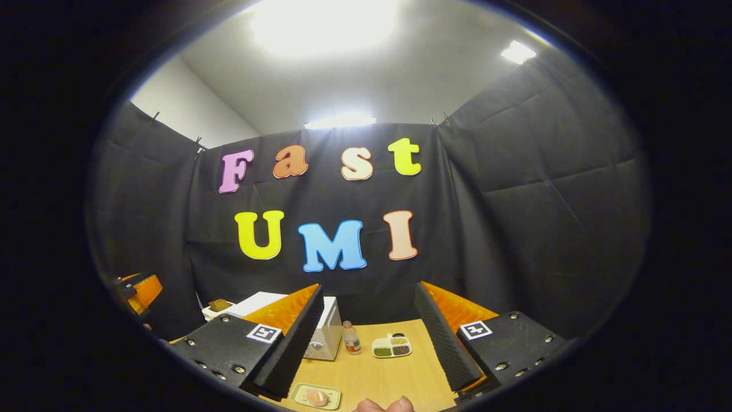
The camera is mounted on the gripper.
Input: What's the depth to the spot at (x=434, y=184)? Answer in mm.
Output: 1110mm or so.
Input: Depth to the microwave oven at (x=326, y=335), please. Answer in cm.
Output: Maybe 47.2cm.
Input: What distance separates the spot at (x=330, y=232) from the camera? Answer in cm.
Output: The spot at (x=330, y=232) sits about 101.0cm away.
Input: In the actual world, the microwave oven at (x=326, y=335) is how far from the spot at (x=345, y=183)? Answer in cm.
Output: It comes to 90.2cm.
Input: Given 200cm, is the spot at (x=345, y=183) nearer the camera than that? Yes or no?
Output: Yes
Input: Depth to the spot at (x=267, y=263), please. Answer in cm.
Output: 92.6cm or so.
